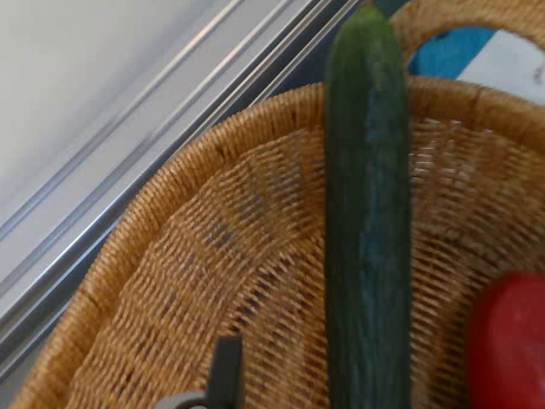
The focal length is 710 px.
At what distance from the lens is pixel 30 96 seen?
1.534 feet

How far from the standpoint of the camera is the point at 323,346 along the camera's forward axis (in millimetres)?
370

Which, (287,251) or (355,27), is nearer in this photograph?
(355,27)

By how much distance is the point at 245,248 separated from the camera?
382mm

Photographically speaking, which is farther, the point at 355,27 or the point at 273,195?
the point at 273,195

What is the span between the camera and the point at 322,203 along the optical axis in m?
0.389

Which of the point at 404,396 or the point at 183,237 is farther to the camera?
the point at 183,237

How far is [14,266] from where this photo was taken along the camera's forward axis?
44.3 centimetres

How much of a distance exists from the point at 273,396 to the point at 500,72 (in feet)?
0.813

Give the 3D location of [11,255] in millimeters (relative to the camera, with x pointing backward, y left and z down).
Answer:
(-448, 163, 32)

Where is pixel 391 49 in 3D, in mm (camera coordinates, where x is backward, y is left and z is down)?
(-329, -54, -70)

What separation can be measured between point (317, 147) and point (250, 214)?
50mm

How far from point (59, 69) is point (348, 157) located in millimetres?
243

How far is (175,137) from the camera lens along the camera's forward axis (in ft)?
1.571

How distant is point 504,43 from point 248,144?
203 mm

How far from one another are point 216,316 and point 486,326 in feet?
0.464

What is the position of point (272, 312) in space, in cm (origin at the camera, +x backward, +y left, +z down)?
(-38.1, 0.0, 5.8)

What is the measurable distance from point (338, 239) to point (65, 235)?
20.5cm

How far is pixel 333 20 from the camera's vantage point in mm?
556

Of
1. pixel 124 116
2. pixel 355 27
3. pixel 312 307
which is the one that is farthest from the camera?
pixel 124 116

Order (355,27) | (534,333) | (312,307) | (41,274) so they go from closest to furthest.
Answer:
(534,333)
(355,27)
(312,307)
(41,274)

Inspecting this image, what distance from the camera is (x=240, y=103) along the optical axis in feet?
1.681

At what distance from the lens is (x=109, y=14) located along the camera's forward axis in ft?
1.586
